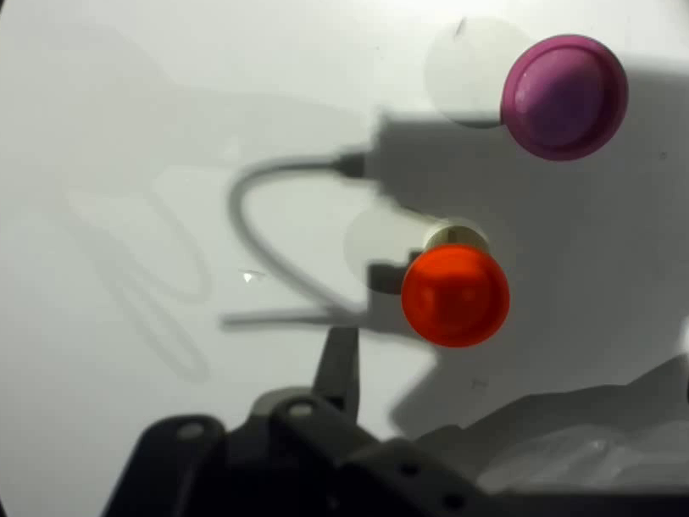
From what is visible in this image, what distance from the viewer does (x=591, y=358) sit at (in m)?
0.341

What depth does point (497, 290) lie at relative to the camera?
11.54 inches

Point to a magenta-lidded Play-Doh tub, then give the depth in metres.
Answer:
[565,97], 0.250 metres

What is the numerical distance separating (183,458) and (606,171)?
26.9 cm

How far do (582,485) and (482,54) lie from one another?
0.251m

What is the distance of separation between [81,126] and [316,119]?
0.428ft

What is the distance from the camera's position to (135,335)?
1.298ft

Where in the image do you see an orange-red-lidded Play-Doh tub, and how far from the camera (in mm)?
[455, 297], 296 mm

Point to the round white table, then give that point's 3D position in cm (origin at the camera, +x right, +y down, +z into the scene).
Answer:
[77, 108], at (-14.2, -8.1, 35.3)

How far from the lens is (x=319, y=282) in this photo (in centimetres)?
35.9

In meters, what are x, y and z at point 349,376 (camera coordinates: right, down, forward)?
(0.001, 0.025, 0.131)

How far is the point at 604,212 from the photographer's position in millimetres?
313

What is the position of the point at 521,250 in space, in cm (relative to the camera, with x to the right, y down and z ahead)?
(9.6, -0.4, 32.9)

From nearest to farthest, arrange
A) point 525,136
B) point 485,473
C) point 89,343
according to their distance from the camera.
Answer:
1. point 525,136
2. point 485,473
3. point 89,343

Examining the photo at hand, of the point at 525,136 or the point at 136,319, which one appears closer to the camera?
the point at 525,136

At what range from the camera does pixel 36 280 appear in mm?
396

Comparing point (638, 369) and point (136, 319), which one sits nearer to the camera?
point (638, 369)

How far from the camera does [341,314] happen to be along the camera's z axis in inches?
14.29

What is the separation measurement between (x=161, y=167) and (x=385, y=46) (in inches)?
5.51

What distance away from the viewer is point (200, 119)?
34.1 cm
